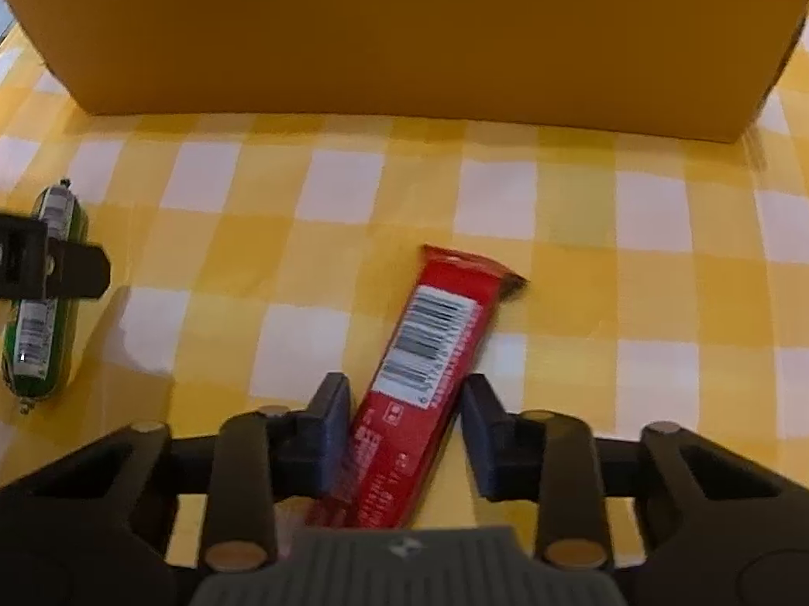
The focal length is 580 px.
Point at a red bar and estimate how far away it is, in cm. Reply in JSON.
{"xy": [416, 372], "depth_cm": 14.0}
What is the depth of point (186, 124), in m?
0.226
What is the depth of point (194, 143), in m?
0.220
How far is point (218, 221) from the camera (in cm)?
20.1
